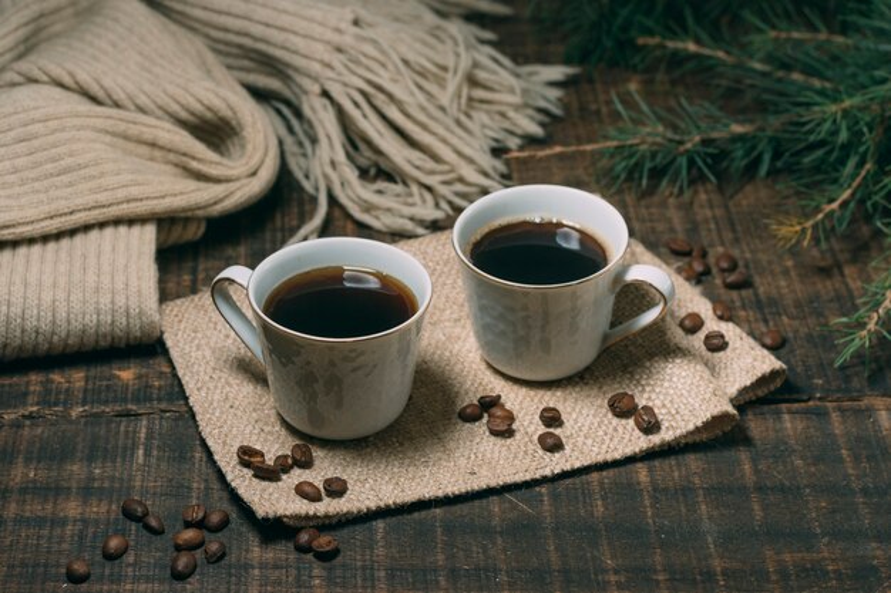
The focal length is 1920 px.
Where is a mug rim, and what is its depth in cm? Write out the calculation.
Location: (338, 339)
Edge pixels: (248, 289), (431, 292)
Span in the image = √((431 − 248)² + (292 − 289)²) = 183 px
Actual span ≈ 7.8 cm
Depth = focal length × actual span ÷ span in the image = 1920 × 7.8 ÷ 183 = 81.8 cm
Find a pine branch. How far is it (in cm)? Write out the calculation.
Location: (730, 60)
Edge pixels: (638, 37), (831, 86)
Span in the image = √((831 − 638)² + (86 − 37)²) = 199 px
Actual span ≈ 11.2 cm
Depth = focal length × actual span ÷ span in the image = 1920 × 11.2 ÷ 199 = 108.1 cm
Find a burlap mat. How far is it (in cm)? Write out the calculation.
Location: (457, 383)
Edge pixels: (201, 421), (782, 378)
Span in the image = √((782 − 201)² + (421 − 378)²) = 583 px
Actual span ≈ 26.4 cm
Depth = focal length × actual span ÷ span in the image = 1920 × 26.4 ÷ 583 = 86.9 cm
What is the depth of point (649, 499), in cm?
84.0
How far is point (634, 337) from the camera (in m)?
0.904
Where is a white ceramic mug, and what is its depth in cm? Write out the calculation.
Location: (550, 307)
Edge pixels: (515, 188), (578, 370)
Span in the image = √((578 − 515)² + (370 − 188)²) = 193 px
Actual span ≈ 8.7 cm
Depth = focal length × actual span ÷ span in the image = 1920 × 8.7 ÷ 193 = 86.5 cm
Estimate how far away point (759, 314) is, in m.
0.944
